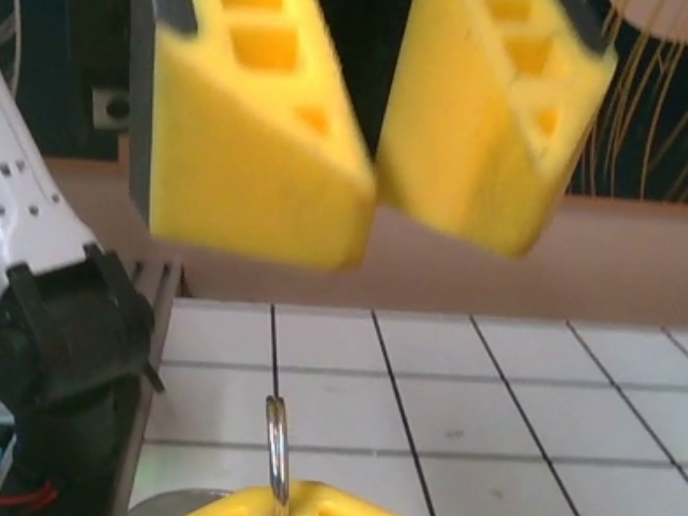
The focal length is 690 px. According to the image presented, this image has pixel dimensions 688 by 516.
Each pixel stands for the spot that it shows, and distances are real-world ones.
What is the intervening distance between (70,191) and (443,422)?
1.416ft

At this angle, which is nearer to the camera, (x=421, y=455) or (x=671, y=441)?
(x=421, y=455)

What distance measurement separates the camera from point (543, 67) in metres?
0.119

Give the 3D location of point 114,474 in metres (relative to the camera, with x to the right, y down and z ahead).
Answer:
(-0.150, 0.142, 0.436)

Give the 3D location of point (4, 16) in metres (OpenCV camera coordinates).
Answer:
(-0.313, -0.224, 0.609)

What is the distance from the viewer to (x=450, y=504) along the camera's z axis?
471 mm

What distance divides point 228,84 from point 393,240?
0.654 m

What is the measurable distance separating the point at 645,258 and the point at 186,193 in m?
0.770

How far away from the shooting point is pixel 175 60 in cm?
9.3

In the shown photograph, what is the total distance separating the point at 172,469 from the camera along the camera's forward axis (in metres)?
0.459

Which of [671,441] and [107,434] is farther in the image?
[671,441]

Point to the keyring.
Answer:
(277, 455)

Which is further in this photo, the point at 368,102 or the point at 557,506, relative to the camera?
the point at 557,506

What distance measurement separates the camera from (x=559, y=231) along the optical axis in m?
0.765

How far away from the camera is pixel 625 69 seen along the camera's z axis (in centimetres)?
70.3

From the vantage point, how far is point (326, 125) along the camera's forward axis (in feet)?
0.310

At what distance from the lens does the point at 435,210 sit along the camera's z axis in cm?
12.9

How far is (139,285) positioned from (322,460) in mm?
292
